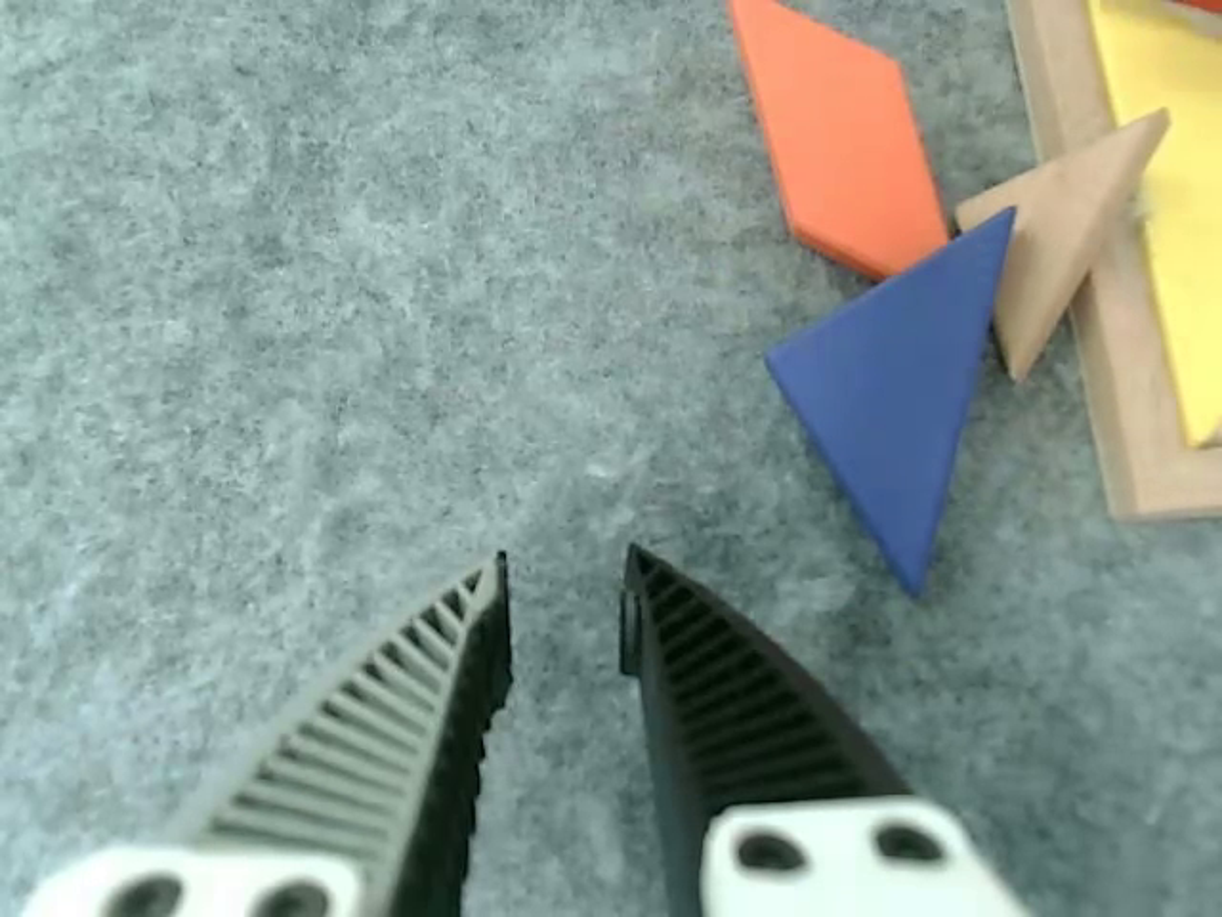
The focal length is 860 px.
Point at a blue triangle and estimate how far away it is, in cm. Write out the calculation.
Location: (875, 381)
Opposite edges: (773, 351), (968, 402)
Apparent size = √((968 - 773)² + (402 - 351)²) = 202 px
Actual size ≈ 3.3 cm
Depth = focal length × actual size / apparent size = 860 × 3.3 / 202 = 14.0 cm
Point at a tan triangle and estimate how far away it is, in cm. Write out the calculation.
Location: (1072, 199)
Opposite edges: (993, 188), (1099, 249)
Apparent size = √((1099 - 993)² + (249 - 188)²) = 122 px
Actual size ≈ 2.1 cm
Depth = focal length × actual size / apparent size = 860 × 2.1 / 122 = 14.8 cm
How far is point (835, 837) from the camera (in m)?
0.074
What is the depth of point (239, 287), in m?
0.166
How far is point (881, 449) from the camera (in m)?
0.143
